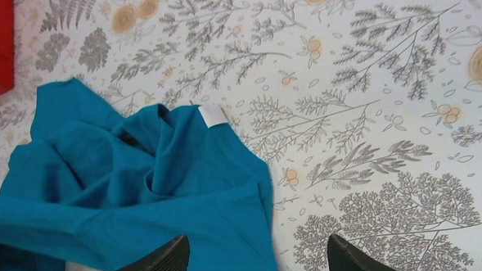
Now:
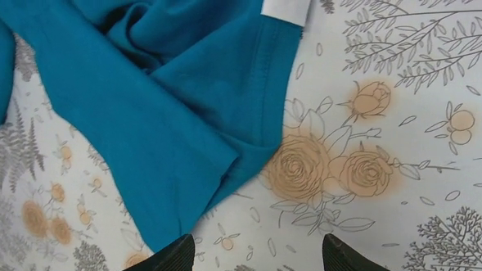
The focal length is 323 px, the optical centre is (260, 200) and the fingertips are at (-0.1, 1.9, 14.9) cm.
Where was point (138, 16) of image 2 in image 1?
[151, 179]
